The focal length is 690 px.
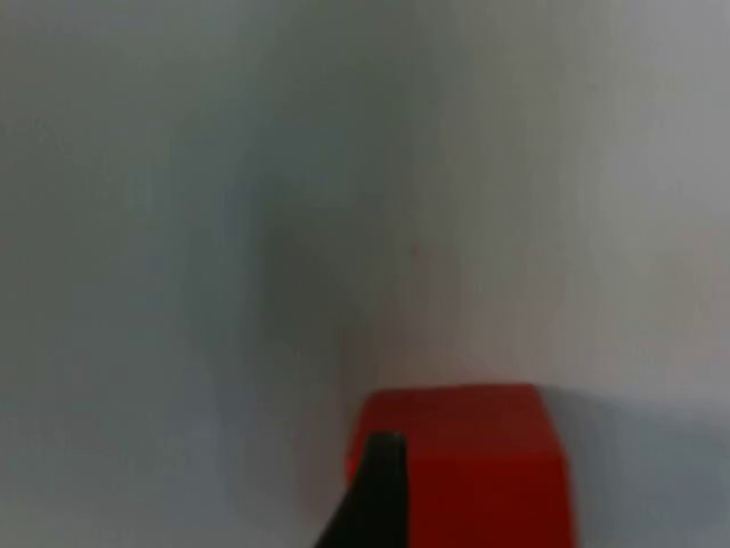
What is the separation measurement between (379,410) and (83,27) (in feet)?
0.47

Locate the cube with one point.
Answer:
[468, 468]

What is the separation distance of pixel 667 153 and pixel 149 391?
167 millimetres

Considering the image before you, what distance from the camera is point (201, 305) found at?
215 millimetres

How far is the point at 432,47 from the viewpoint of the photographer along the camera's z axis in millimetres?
193

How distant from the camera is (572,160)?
0.19 metres

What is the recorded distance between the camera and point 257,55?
0.20 metres

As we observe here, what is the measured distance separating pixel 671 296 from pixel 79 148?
178mm

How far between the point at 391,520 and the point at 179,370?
0.475 ft

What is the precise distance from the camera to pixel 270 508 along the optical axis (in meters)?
0.22

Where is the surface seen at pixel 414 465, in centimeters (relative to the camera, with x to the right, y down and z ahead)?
(1.2, 3.9, 15.8)

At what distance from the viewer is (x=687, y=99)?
18.5 centimetres

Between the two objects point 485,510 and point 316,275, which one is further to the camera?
point 316,275

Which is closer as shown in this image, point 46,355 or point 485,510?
point 485,510

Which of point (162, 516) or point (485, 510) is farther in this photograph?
point (162, 516)

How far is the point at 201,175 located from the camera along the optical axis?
20.9 cm

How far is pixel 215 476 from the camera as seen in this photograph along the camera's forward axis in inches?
8.73

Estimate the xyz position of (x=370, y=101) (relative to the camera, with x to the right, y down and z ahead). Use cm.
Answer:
(0.2, -5.5, 19.8)
